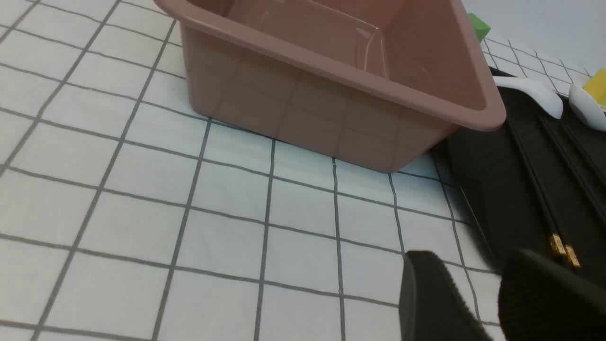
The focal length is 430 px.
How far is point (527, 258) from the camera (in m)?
0.109
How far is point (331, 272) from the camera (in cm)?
25.4
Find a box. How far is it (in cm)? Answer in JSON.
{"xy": [331, 109], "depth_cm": 27.0}
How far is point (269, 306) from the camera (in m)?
0.226
